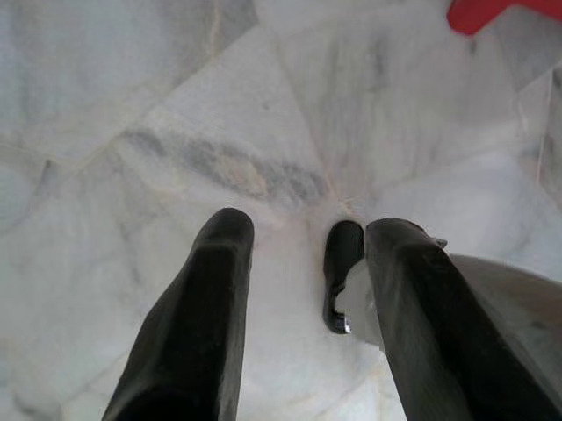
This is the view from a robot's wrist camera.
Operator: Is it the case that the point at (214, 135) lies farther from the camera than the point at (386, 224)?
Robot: Yes.
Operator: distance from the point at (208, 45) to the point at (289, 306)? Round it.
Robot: Approximately 50cm.
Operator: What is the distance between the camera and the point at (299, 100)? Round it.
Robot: Approximately 65cm.
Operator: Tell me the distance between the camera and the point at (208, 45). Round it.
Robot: Approximately 66cm.
